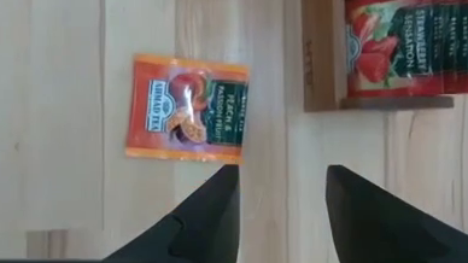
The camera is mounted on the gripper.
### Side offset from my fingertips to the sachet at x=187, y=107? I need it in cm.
left by 4.8 cm

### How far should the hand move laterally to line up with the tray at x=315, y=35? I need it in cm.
right by 3.5 cm

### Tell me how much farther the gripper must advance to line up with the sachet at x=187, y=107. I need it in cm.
roughly 14.2 cm

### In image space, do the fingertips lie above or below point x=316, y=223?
above

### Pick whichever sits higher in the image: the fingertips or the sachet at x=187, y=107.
the sachet at x=187, y=107

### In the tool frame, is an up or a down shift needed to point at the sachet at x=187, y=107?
down

